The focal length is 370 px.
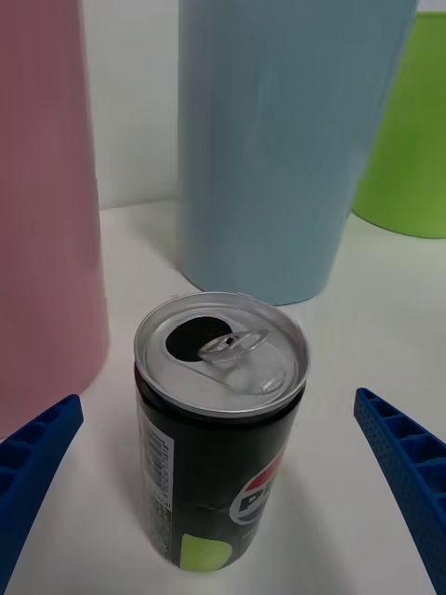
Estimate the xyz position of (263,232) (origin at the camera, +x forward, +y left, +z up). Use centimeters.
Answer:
(27.2, -3.1, 5.0)

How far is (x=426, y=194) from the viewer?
434 millimetres

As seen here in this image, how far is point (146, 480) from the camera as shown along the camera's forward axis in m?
0.129

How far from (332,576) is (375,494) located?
0.047m

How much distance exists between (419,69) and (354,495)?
431mm

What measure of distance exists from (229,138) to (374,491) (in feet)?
0.731

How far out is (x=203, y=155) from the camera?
258mm

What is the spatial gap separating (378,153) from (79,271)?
41.9cm

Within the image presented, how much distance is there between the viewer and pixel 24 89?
4.75 inches

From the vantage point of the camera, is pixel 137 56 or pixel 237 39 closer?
pixel 237 39

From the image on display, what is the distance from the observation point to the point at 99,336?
22.3 centimetres

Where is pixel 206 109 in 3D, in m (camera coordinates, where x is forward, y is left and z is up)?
(0.241, 0.010, 0.126)

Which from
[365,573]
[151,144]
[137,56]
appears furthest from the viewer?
[151,144]

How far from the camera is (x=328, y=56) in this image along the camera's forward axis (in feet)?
0.673

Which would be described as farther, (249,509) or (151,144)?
(151,144)

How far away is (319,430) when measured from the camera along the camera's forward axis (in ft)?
0.684

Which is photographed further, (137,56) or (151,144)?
(151,144)

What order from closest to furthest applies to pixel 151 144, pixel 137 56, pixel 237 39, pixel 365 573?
pixel 365 573, pixel 237 39, pixel 137 56, pixel 151 144

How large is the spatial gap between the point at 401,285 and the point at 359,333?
0.105 meters

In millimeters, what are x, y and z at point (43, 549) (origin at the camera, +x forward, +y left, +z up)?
(151, 74, -104)

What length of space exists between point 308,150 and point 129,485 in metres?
0.221

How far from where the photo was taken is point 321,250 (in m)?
0.295

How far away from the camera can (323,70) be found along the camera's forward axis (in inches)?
8.23
